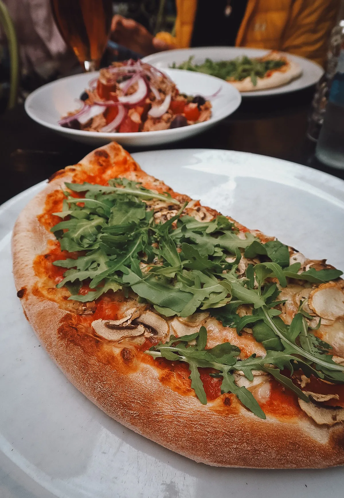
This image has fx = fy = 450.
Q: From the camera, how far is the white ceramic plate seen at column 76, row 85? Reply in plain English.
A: In camera coordinates, the white ceramic plate seen at column 76, row 85 has a depth of 52.3 cm.
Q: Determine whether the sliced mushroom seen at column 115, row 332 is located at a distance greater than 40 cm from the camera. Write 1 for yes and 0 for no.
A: 0
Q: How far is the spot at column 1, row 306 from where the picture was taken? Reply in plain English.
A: The spot at column 1, row 306 has a depth from the camera of 31.2 cm.
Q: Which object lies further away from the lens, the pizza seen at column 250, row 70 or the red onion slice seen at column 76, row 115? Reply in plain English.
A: Of the pizza seen at column 250, row 70 and the red onion slice seen at column 76, row 115, the camera is farther from the pizza.
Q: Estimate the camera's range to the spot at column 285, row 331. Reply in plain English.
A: The depth of the spot at column 285, row 331 is 27.5 cm.
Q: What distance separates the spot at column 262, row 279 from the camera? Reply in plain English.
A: The spot at column 262, row 279 is at a depth of 29.4 cm.
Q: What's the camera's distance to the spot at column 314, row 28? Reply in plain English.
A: Seen from the camera, the spot at column 314, row 28 lies at a depth of 84.4 cm.
